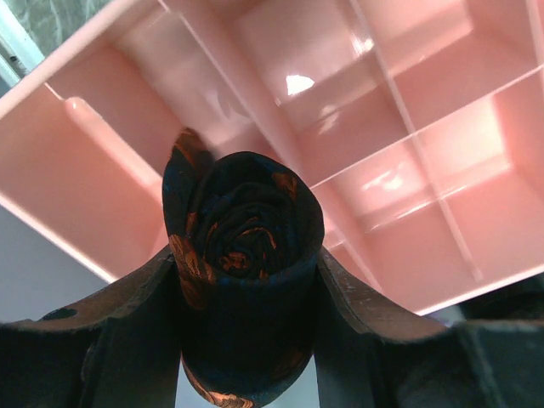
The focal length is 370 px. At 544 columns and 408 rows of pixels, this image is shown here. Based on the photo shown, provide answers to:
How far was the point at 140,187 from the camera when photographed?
0.780 ft

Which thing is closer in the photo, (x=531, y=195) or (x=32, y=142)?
(x=32, y=142)

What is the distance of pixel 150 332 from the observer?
0.084 meters

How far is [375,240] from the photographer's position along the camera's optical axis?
0.279 meters

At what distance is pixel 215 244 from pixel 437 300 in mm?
180

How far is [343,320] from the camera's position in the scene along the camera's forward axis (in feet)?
0.252

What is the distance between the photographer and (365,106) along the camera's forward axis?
209 mm

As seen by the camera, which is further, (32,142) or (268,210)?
(32,142)

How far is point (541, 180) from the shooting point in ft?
0.738

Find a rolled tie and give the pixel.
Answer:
(245, 246)

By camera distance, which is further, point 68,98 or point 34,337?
point 68,98

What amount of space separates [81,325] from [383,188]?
0.233 meters

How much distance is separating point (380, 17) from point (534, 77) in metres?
0.079

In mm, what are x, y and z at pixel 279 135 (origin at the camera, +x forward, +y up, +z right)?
(204, 38, 4)

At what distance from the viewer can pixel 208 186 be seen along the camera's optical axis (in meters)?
0.112

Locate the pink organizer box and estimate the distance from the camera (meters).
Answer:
(28, 93), 0.143 meters

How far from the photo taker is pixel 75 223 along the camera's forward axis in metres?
0.196

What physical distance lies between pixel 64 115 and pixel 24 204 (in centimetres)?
5.6

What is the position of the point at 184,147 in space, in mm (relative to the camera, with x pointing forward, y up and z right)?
(114, 18, -27)
